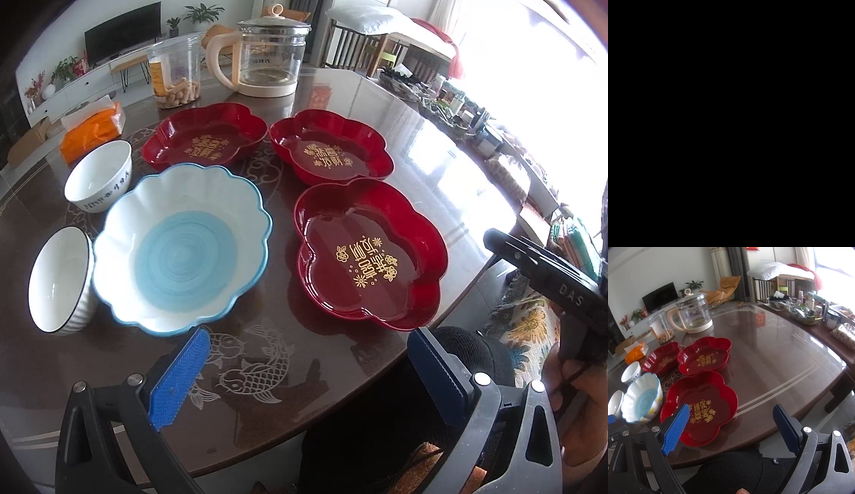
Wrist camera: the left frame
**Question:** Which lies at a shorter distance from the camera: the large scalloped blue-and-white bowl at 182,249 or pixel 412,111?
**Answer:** the large scalloped blue-and-white bowl at 182,249

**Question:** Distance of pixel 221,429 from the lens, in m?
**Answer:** 0.165 m

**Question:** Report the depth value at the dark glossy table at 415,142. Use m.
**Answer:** 0.429 m

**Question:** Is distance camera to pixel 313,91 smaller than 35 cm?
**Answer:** no

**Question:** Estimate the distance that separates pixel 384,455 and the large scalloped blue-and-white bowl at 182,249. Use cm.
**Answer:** 29.5 cm

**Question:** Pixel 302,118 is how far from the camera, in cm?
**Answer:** 32.4 cm

